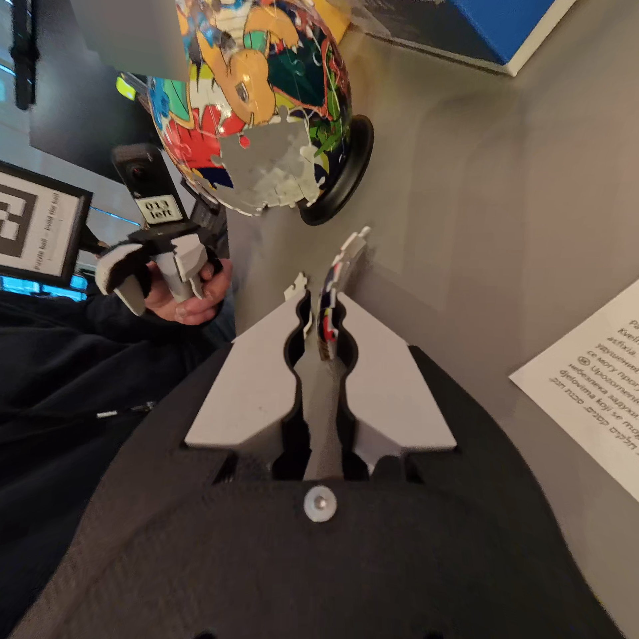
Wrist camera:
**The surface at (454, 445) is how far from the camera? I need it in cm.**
6.4 cm.

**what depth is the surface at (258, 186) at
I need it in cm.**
16.7 cm.

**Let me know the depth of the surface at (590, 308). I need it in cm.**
8.6 cm.

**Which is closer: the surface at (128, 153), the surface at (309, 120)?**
The surface at (309, 120).

